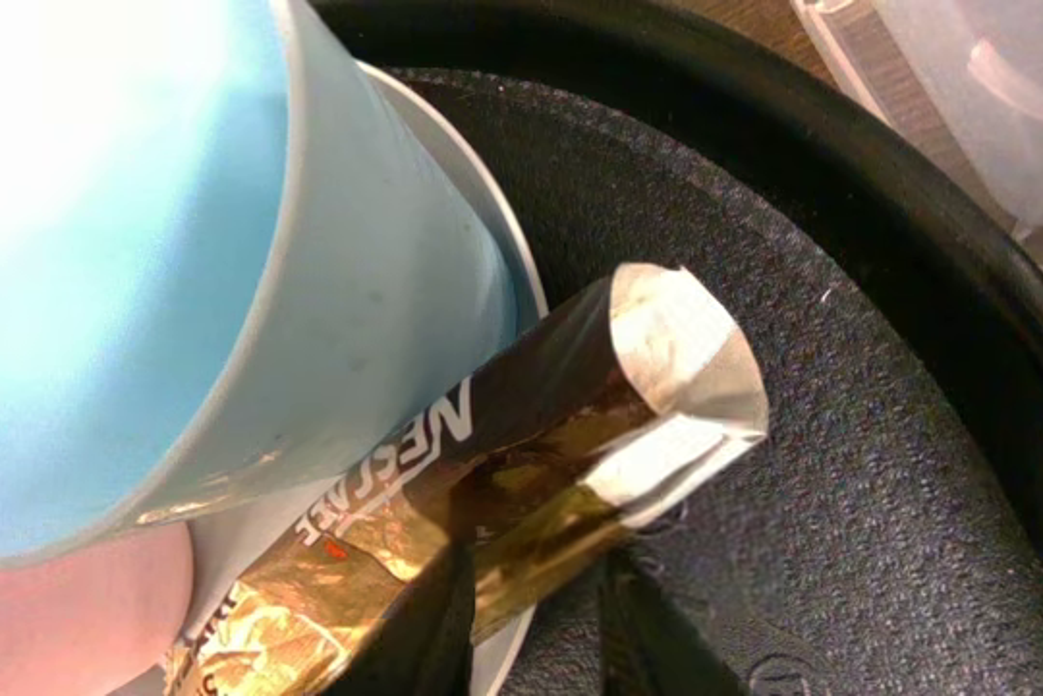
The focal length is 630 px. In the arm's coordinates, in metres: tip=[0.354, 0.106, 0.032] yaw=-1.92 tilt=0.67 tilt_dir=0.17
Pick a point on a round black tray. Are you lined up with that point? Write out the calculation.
Round black tray: at (846, 542)
Spot straight below the gripper: (539, 571)
Gap right in the picture ≈ 0.047 m
Gap up in the picture ≈ 0.002 m
Picture right, in the arm's axes = (cos(yaw), sin(yaw)) = (cos(-1.92), sin(-1.92)) = (-0.342, -0.940)
Picture up, in the arm's axes = (-sin(yaw), cos(yaw)) = (0.940, -0.342)
Move = gap right × picture right + gap up × picture up = 0.047 × (-0.342, -0.940) + 0.002 × (0.940, -0.342) = (-0.014, -0.045) m
New position = tip + move = (0.354, 0.106) + (-0.014, -0.045) = (0.340, 0.061) m
Distance to move = √((-0.014)² + (-0.045)²) = 0.047 m
Lined up (within 0.02 m)? 0.047 ≥ 0.02, so no
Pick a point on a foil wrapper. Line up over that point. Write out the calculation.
Foil wrapper: at (497, 482)
Spot straight below the gripper: (539, 571)
Gap right in the picture ≈ -0.003 m
Gap up in the picture ≈ 0.014 m
Picture right, in the arm's axes = (cos(yaw), sin(yaw)) = (cos(-1.92), sin(-1.92)) = (-0.342, -0.940)
Picture up, in the arm's axes = (-sin(yaw), cos(yaw)) = (0.940, -0.342)
Move = gap right × picture right + gap up × picture up = -0.003 × (-0.342, -0.940) + 0.014 × (0.940, -0.342) = (0.014, -0.002) m
New position = tip + move = (0.354, 0.106) + (0.014, -0.002) = (0.368, 0.104) m
Distance to move = √(0.014² + (-0.002)²) = 0.014 m
Lined up before the move (within 0.02 m)? 0.014 < 0.02, so yes
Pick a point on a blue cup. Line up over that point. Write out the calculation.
Blue cup: at (172, 252)
Spot straight below the gripper: (539, 571)
Gap right in the picture ≈ -0.052 m
Gap up in the picture ≈ 0.049 m
Picture right, in the arm's axes = (cos(yaw), sin(yaw)) = (cos(-1.92), sin(-1.92)) = (-0.342, -0.940)
Picture up, in the arm's axes = (-sin(yaw), cos(yaw)) = (0.940, -0.342)
Move = gap right × picture right + gap up × picture up = -0.052 × (-0.342, -0.940) + 0.049 × (0.940, -0.342) = (0.064, 0.032) m
New position = tip + move = (0.354, 0.106) + (0.064, 0.032) = (0.418, 0.138) m
Distance to move = √(0.064² + 0.032²) = 0.072 m
Lined up before the move (within 0.02 m)? 0.072 ≥ 0.02, so no
